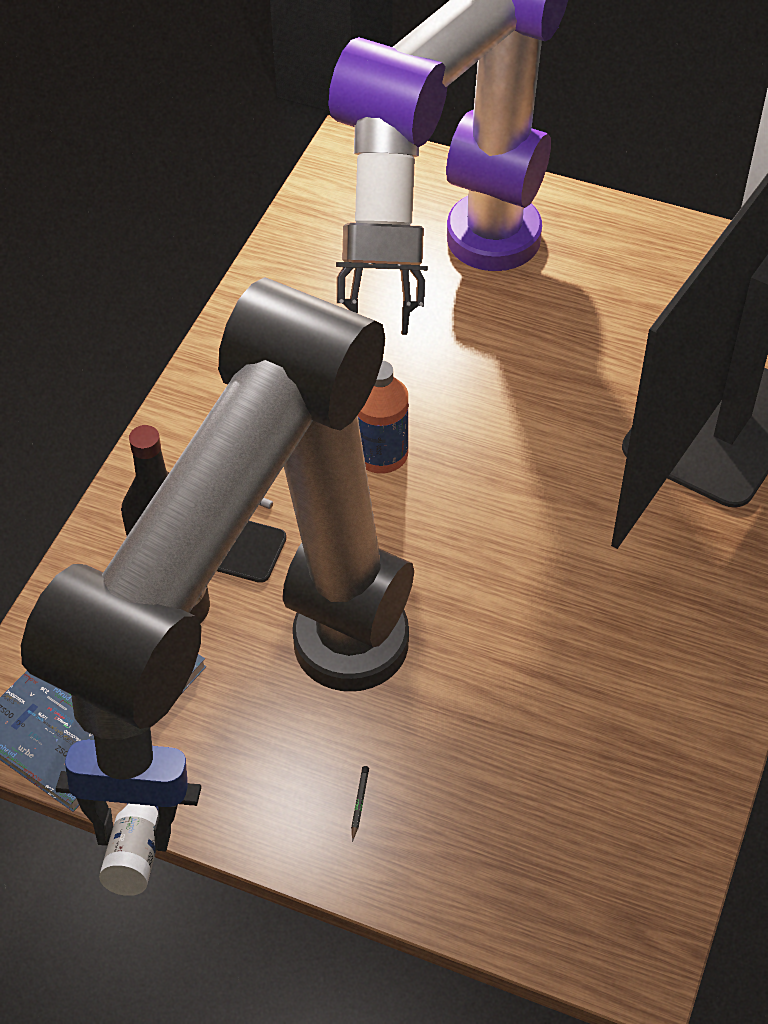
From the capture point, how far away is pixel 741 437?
2012 mm

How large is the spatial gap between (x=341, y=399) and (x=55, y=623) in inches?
11.59

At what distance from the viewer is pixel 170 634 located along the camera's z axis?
1279mm

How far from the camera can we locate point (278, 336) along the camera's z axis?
53.06 inches

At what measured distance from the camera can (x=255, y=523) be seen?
1941 mm

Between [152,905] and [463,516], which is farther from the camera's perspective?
[152,905]

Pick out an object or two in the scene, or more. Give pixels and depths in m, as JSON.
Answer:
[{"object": "monitor", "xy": [706, 379], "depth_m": 1.842}, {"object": "pencil", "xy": [359, 801], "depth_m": 1.724}]

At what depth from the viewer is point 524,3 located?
1.895m

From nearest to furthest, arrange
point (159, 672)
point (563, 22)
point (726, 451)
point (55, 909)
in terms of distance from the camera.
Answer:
point (159, 672) < point (726, 451) < point (55, 909) < point (563, 22)

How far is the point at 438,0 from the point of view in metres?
4.044

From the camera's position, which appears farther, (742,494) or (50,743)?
(742,494)

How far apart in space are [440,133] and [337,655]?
2204 millimetres

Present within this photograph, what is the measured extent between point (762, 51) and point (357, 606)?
2674 millimetres

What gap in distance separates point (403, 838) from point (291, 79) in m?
2.455

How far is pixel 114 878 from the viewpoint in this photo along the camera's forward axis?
4.733 ft

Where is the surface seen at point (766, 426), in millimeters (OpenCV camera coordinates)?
(467, -104, 2022)

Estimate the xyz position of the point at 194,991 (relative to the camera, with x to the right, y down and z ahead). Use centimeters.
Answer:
(-29.2, 73.8, 255.2)

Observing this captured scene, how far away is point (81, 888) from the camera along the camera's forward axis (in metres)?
2.655
